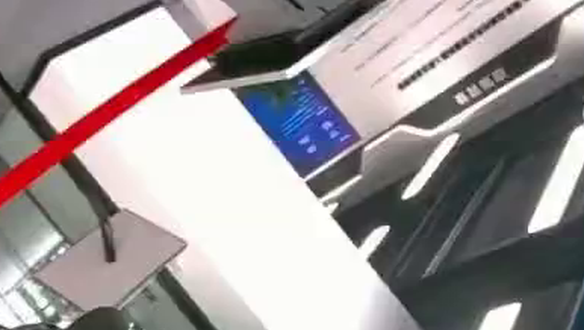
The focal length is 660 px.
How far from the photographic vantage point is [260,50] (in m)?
1.400

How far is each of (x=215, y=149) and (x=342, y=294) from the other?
112.6 cm

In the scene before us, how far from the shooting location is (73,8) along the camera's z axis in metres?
3.150

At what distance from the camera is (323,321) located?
369.1 cm

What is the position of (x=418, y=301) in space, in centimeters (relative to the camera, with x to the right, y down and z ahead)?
(78.3, 87.4, 424.2)

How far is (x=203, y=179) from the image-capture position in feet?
11.830

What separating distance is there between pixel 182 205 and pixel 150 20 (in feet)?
4.232

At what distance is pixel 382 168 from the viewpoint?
5913 mm

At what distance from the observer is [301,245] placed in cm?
382.3

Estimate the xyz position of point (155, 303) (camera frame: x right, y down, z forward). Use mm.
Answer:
(-856, 860, 3951)

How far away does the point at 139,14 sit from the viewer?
401.1 centimetres

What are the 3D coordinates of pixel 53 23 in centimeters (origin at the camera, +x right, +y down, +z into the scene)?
(-118.8, -70.4, 315.3)

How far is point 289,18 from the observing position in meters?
1.378

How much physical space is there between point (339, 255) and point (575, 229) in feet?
4.241

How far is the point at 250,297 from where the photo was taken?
3.460m
